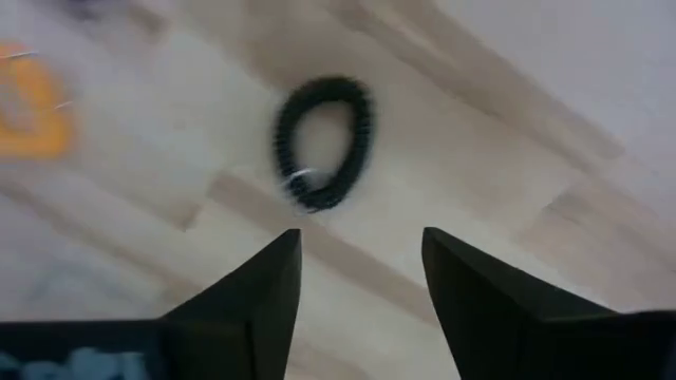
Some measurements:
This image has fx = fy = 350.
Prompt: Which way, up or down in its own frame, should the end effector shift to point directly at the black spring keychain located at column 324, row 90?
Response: up

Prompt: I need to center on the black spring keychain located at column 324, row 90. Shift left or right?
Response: left

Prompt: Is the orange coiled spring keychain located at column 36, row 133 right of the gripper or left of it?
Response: left

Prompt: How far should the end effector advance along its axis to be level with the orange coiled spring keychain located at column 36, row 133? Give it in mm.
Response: 65 millimetres

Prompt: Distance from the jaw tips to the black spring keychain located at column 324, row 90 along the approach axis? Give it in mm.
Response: 48 millimetres

